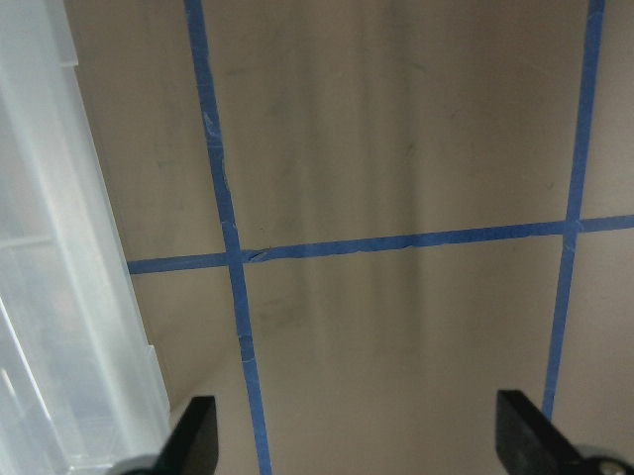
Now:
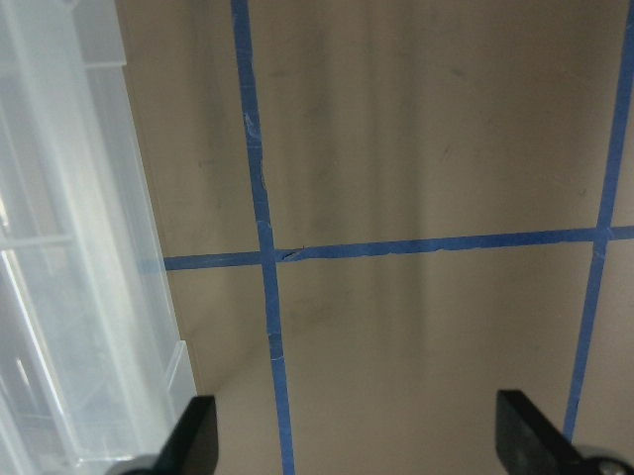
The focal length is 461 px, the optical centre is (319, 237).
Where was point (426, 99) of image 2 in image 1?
[388, 94]
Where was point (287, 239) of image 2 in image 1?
[253, 240]
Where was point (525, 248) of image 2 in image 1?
[494, 243]
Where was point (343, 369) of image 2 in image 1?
[316, 369]
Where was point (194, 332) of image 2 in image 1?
[162, 336]
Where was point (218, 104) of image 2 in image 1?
[175, 103]
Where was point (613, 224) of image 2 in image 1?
[582, 216]
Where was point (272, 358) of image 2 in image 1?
[244, 360]
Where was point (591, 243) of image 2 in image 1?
[561, 237]
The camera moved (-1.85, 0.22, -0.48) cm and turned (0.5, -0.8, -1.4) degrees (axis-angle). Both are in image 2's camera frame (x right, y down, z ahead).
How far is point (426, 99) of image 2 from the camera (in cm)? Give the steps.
Match in image 1: (388, 94)
Lens distortion: small
Without the rotation = (388, 94) rotated by (-0.5, 0.8, 1.4) degrees = (398, 100)
Parallax in x = 398 - 426 = -28 px
Pixels from centre = 398 - 319 = 79 px
Depth = (focal length * move right - pixels from centre * move ahead) / parallax = (461 * (-1.85) - 79 * (-0.48)) / (-28) = (-852.85 - (-37.92)) / (-28) = -814.93 / (-28) = 29.1 cm
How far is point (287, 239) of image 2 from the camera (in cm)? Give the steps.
Match in image 1: (253, 240)
Lens distortion: small
Without the rotation = (253, 240) rotated by (-0.5, 0.8, 1.4) degrees = (259, 242)
Parallax in x = 259 - 287 = -28 px
Pixels from centre = 259 - 319 = -60 px
Depth = (focal length * move right - pixels from centre * move ahead) / parallax = (461 * (-1.85) - (-60) * (-0.48)) / (-28) = (-852.85 - 28.8) / (-28) = -881.65 / (-28) = 31.5 cm
